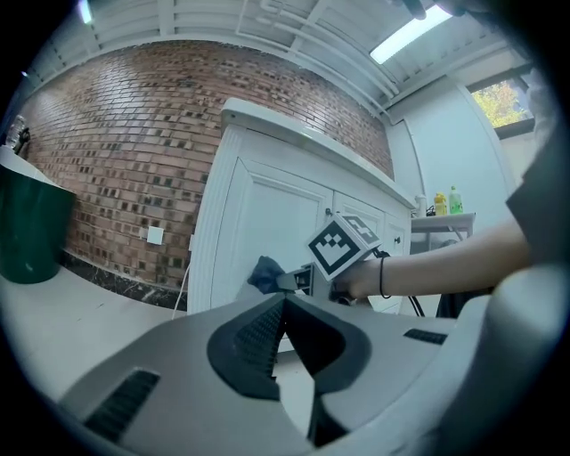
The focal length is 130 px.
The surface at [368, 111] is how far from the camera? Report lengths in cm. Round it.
146
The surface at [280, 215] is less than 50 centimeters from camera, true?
yep
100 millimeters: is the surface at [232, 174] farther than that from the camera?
yep
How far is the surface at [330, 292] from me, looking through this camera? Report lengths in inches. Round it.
6
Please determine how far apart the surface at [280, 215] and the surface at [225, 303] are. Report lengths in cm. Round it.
25
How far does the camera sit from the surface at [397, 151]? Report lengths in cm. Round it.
147
